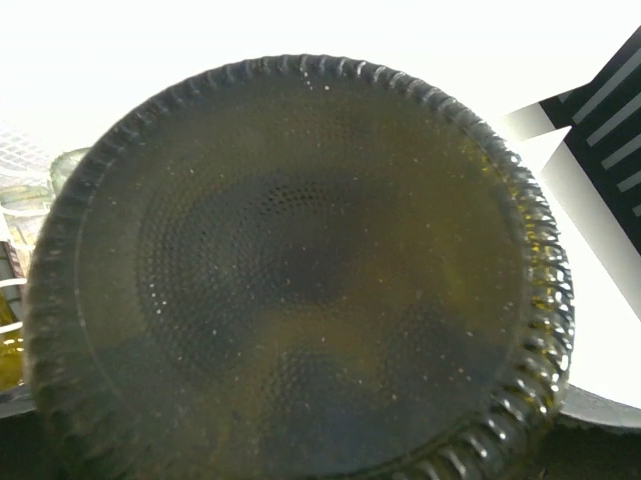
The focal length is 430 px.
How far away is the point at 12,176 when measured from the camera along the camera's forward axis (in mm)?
468

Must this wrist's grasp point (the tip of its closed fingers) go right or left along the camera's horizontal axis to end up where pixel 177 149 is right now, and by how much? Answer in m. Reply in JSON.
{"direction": "left", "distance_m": 0.025}

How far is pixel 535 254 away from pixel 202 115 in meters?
0.07

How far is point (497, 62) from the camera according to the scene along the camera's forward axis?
0.83 m

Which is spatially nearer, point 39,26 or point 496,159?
point 496,159

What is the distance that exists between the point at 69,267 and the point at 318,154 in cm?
4.8

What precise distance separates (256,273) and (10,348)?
1.419 feet

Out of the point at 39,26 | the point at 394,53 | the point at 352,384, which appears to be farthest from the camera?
the point at 394,53

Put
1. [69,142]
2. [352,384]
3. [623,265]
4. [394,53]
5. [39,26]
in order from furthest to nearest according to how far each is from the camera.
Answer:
1. [623,265]
2. [394,53]
3. [69,142]
4. [39,26]
5. [352,384]

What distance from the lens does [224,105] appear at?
8.5 centimetres

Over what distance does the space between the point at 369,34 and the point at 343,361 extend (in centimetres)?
61.8

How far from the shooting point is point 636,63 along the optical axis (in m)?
1.85

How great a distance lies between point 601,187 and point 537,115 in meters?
0.52

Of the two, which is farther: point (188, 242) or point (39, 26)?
point (39, 26)

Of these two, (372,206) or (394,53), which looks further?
(394,53)

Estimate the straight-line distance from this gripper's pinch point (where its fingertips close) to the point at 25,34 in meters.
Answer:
0.43

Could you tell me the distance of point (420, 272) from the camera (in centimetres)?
7.7

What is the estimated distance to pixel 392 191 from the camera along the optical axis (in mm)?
84

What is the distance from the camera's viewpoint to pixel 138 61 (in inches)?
18.86

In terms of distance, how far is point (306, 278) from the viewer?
7.9cm

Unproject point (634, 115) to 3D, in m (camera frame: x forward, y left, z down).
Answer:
(1.949, -1.471, -0.584)

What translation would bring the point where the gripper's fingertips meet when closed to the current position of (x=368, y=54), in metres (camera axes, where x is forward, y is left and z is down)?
(0.492, -0.073, -0.302)

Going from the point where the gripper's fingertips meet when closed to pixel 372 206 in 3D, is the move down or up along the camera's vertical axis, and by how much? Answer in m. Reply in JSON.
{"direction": "up", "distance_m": 0.032}

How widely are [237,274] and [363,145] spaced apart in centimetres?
3.5

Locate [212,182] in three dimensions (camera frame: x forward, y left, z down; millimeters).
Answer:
(82, 20, -11)

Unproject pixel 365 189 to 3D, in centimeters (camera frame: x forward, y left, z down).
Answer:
(8.4, -0.9, -1.0)

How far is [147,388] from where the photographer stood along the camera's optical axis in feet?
0.21
